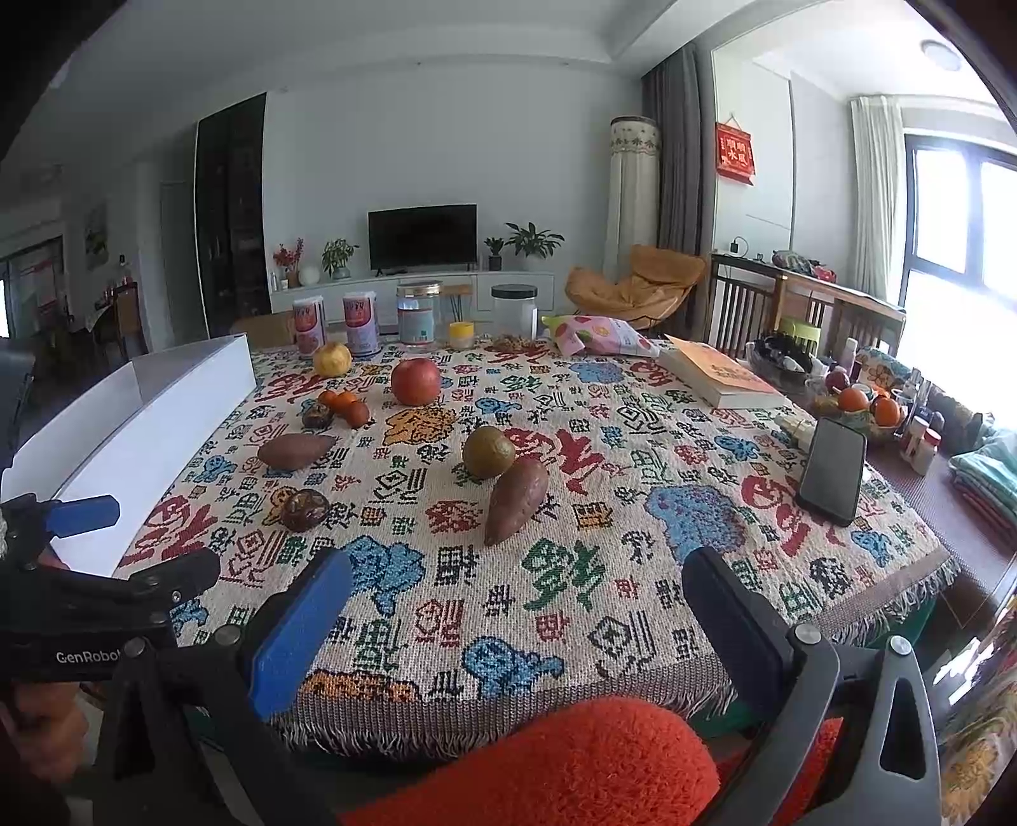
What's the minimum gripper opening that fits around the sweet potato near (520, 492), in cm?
About 3.7 cm.
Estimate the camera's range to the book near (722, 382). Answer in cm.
Roughly 49.9 cm from the viewpoint.
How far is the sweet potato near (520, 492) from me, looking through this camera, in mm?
I'd say 296 mm.
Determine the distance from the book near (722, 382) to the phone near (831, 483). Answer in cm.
Estimated: 22.8 cm.
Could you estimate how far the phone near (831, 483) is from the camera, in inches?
About 12.4 in from the camera.
